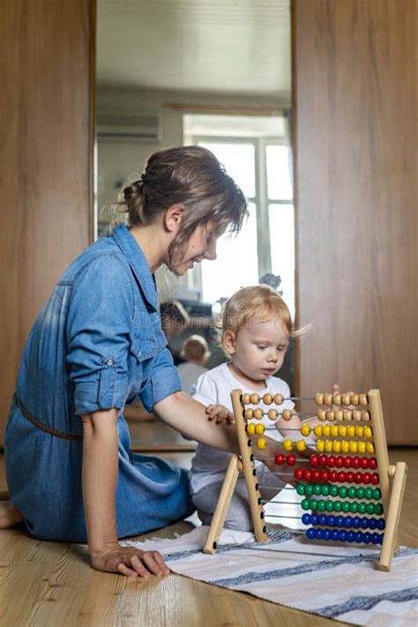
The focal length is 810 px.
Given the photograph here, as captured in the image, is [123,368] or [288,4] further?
[288,4]

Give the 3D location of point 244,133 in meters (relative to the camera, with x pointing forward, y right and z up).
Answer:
(3.31, 0.15, 0.73)

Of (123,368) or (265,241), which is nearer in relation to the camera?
(123,368)

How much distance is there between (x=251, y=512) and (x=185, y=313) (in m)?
1.65

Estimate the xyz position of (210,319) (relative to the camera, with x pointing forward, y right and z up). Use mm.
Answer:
(3234, 5, -25)

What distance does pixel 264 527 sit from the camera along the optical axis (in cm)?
164

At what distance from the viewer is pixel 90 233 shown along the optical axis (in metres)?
3.21

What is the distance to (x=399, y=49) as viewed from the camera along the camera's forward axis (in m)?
3.30

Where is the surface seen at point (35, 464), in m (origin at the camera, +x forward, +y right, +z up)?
(1.66, -0.35, -0.31)

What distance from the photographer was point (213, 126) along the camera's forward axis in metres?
3.31

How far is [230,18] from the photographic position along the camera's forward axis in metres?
3.29

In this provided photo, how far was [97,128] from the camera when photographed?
323cm

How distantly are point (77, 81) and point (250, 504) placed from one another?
2.16m

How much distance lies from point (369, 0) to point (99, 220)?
4.65 ft

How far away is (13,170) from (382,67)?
1541 mm

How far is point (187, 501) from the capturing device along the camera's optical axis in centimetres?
192

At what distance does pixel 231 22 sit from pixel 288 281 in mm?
1076

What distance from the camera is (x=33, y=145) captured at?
3.22 meters

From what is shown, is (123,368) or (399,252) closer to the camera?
(123,368)

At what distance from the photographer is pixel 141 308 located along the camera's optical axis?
5.25 feet

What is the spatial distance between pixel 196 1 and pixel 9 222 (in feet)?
3.82
